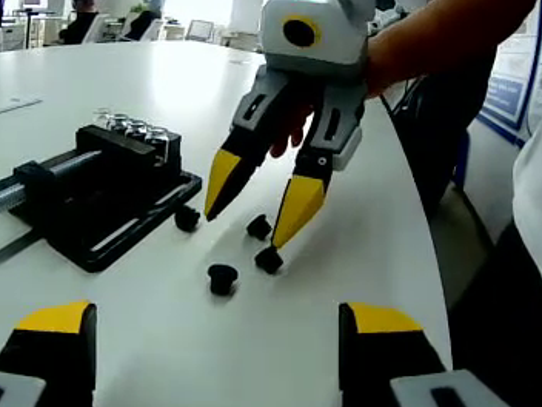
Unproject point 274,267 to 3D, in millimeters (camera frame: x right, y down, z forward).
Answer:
(3, 45, 224)

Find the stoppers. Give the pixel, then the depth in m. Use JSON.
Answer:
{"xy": [222, 278], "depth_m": 0.196}

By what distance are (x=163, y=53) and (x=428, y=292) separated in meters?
1.11

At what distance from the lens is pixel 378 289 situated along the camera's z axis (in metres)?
0.24

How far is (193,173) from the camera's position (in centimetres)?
32.4

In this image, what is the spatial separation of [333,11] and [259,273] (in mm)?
183

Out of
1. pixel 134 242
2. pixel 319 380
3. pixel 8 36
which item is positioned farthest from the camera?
pixel 8 36

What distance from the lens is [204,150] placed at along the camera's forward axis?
1.245 feet

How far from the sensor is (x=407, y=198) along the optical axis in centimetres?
39.5

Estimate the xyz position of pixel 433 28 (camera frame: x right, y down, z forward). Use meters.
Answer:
(0.158, -0.155, 0.245)

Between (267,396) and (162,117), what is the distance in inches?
15.91

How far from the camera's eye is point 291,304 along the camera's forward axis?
20.8cm

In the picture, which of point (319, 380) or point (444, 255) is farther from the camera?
point (444, 255)

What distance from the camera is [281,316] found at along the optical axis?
0.645ft

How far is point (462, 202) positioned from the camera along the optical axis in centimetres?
244.4

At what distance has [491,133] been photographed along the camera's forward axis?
7.138 feet

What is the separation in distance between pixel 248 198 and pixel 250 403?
20.0 centimetres

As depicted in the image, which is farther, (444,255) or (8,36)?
(8,36)
